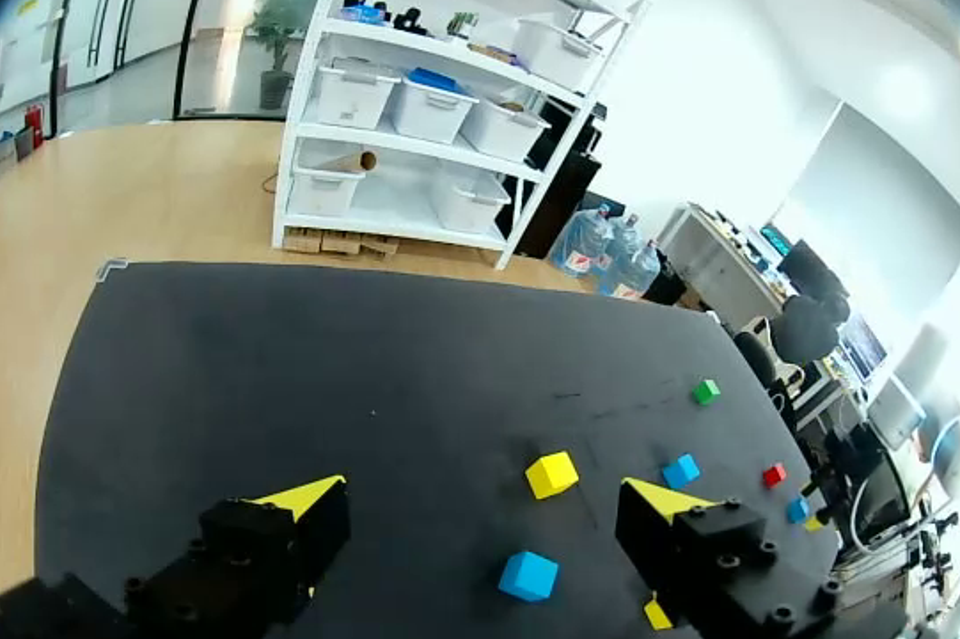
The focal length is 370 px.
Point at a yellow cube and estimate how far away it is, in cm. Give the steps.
Location: (554, 473)
Edges: (531, 484), (571, 464)
Size in the image = √((571 − 531)² + (484 − 464)²) = 45 px
Physical size ≈ 3.9 cm
Distance = focal length × physical size ÷ size in the image = 370 × 3.9 ÷ 45 = 32.1 cm
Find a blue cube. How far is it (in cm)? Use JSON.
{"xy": [529, 574], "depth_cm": 23.1}
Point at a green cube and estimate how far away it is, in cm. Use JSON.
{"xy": [707, 391], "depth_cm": 51.6}
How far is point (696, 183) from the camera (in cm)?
226.7
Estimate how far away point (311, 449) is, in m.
0.259
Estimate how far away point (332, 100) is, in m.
1.021
